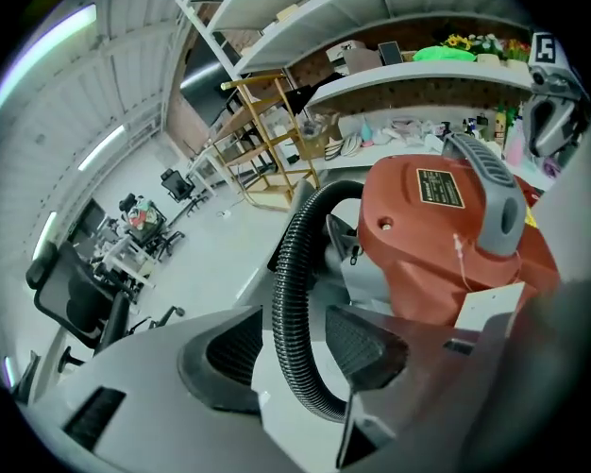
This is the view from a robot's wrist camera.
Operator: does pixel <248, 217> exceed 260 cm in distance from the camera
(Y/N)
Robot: N
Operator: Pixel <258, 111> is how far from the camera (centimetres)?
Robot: about 64.3 cm
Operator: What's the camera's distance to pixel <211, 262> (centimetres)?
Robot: about 108.2 cm
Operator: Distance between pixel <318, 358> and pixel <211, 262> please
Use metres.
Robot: about 1.059 m
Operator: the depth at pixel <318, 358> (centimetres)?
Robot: about 38.8 cm
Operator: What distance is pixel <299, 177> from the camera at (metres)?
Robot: about 1.056 m
